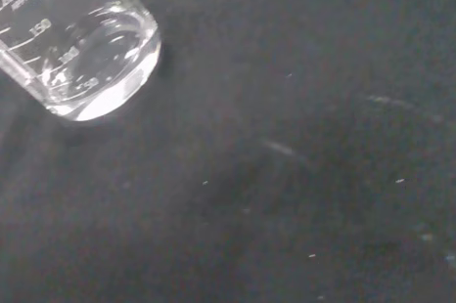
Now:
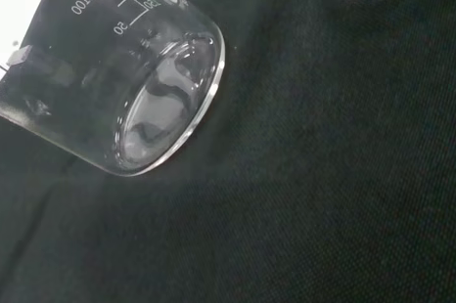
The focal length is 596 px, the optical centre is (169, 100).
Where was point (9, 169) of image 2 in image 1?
out of view
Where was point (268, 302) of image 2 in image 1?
[11, 291]
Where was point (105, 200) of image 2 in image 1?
out of view
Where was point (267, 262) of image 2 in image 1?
[12, 270]
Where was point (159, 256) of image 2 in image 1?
out of view
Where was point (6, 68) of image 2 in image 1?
out of view
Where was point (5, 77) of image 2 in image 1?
out of view
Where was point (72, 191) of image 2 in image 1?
out of view
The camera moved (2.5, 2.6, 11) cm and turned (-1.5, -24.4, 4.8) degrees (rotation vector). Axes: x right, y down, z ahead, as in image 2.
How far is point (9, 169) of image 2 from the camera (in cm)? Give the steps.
In image 1: out of view, so can't triangulate
Depth ≈ 31.5 cm
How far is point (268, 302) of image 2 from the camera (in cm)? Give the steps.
In image 1: (11, 291)
Lens distortion: small
Without the rotation = (11, 291) rotated by (1.5, 24.4, -4.8) degrees = (285, 273)
Disparity in y = 273 − 302 = -29 px
Pixels from centre = 273 − 100 = 173 px
Depth = (focal length × move down − pixels from centre × move ahead) / disparity = (596 × 2.6 − 173 × 11) / (-29) = (1549.6 − 1903) / (-29) = -353.4 / (-29) = 12.2 cm
